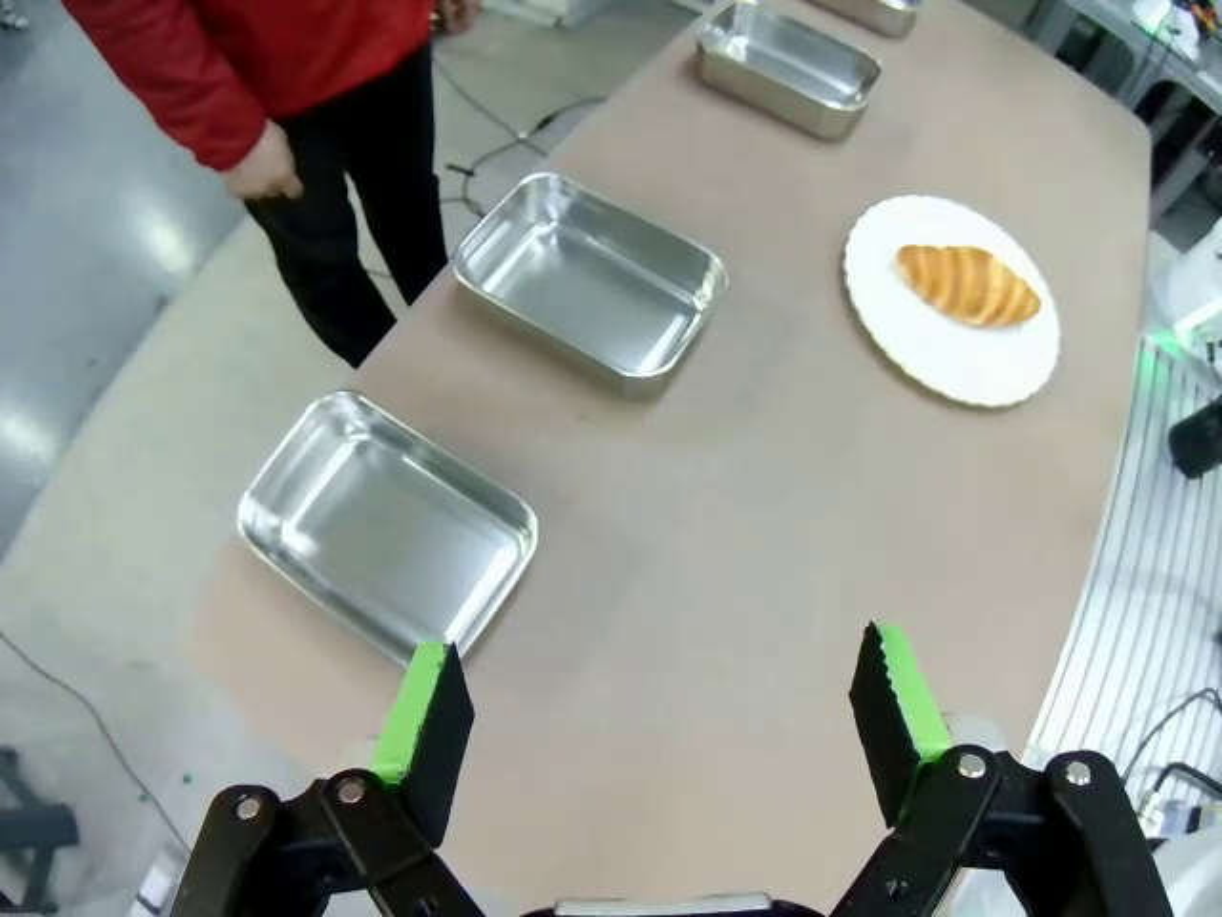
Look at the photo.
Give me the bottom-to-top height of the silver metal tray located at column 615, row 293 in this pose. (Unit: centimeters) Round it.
5 cm
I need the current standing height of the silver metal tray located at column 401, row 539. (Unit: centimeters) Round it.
5 cm
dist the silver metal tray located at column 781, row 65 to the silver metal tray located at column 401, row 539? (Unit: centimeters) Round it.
63 cm
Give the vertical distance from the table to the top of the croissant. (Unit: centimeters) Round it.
5 cm
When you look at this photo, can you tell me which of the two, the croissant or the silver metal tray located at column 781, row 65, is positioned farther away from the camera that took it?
The silver metal tray
